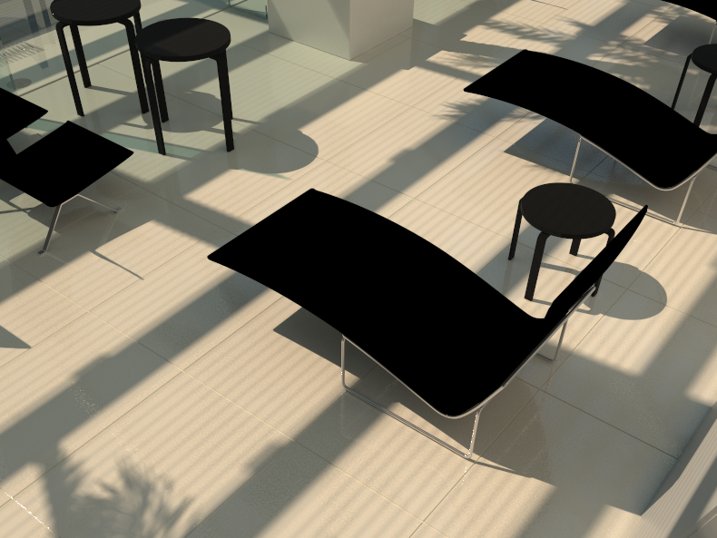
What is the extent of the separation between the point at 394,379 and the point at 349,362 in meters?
0.28

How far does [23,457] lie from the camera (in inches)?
153

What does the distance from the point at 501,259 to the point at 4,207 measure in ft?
11.4

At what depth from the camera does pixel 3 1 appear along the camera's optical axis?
6629 mm

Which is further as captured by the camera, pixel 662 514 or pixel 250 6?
pixel 250 6

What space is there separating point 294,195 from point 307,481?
102 inches

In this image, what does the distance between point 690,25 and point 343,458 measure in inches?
257

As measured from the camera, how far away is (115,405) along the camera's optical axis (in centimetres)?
420

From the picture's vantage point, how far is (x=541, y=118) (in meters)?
6.85

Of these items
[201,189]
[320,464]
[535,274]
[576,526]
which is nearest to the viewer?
[576,526]

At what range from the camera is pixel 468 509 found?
3690mm

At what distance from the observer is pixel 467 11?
8641mm

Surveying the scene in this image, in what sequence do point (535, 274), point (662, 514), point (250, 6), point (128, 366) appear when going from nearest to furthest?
point (662, 514) < point (128, 366) < point (535, 274) < point (250, 6)

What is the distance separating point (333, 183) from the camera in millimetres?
5997

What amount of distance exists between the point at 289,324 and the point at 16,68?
3.80 metres

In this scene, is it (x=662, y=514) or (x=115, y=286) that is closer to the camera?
(x=662, y=514)

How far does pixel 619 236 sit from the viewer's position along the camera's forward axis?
3.50 m

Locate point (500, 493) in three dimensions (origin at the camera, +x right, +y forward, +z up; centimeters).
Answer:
(70, 377, -109)

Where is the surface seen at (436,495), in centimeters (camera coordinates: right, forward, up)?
(38, 375, -110)

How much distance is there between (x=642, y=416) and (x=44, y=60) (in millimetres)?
5691

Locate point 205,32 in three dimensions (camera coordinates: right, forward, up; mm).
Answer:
(-1116, 6126, 1694)

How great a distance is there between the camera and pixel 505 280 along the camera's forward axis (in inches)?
201

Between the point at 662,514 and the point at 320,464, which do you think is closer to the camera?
the point at 662,514
